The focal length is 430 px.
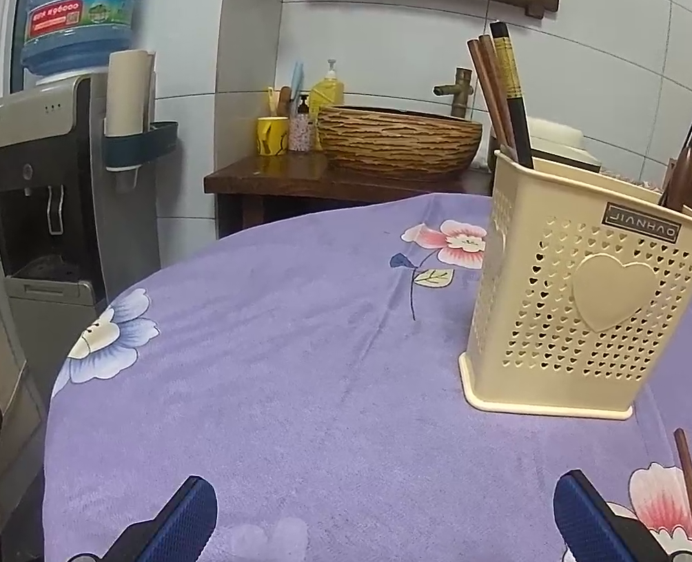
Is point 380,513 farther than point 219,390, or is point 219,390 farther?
point 219,390

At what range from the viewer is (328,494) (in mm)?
192

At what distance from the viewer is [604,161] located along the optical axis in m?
1.132

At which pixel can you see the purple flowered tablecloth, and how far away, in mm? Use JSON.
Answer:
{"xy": [316, 377], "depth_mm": 275}

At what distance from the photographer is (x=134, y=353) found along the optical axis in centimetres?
28.8

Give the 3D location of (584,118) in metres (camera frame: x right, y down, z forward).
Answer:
(0.705, -0.535, 1.092)

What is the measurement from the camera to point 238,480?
196 mm

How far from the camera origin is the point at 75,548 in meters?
0.145

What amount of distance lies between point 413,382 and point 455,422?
43mm

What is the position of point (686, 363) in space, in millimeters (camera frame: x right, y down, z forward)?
(336, 66, 315)

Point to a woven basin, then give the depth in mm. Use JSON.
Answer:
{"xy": [398, 136], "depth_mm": 812}

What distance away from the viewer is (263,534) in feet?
0.552

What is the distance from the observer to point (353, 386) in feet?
0.883

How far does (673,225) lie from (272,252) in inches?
14.74

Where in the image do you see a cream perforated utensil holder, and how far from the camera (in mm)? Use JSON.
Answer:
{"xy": [584, 302], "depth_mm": 211}

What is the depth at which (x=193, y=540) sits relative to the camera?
0.088 metres

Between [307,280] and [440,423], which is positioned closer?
[440,423]

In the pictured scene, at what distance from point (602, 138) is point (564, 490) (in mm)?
1354

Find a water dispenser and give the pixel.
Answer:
[60, 171]

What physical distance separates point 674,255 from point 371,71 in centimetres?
114.1

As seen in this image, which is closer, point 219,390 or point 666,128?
point 219,390
